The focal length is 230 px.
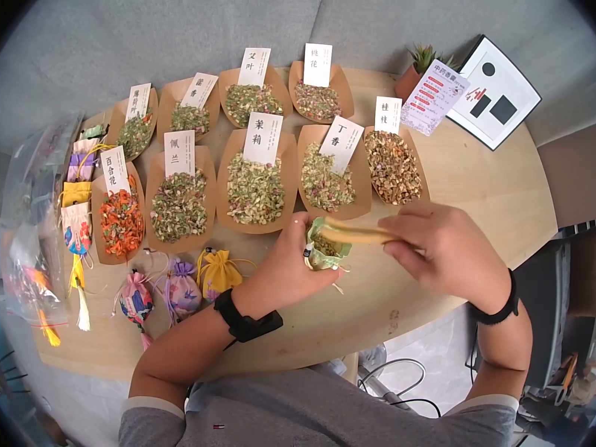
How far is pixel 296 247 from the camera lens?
0.892 feet

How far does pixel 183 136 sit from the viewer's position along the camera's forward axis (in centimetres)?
32.5

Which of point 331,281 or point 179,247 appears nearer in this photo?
point 331,281

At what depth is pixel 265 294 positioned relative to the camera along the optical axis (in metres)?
0.255

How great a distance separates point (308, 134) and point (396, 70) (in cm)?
36.1

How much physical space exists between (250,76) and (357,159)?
27.6 centimetres

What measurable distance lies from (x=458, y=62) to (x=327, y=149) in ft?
1.309

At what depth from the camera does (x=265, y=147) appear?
1.192ft

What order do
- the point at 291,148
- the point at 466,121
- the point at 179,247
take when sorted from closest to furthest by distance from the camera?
the point at 179,247, the point at 291,148, the point at 466,121

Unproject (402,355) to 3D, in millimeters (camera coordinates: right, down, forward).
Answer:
(627, 788, 1102)

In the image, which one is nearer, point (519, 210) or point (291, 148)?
point (291, 148)

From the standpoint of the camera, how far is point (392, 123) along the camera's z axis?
0.390 meters

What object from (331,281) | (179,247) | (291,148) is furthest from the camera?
(291,148)

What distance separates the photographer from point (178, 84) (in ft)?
1.183

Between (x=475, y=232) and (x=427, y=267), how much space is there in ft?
0.188

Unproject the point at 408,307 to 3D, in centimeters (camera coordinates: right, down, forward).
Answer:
(20.7, 15.6, 37.2)

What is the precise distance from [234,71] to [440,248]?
1.541 ft

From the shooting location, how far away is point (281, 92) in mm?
392

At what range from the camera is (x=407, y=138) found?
1.313 ft

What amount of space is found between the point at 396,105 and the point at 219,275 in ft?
1.410

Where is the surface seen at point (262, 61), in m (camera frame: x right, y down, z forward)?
(-0.075, -0.331, 0.378)

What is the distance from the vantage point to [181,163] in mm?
338

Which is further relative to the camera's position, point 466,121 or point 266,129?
point 466,121
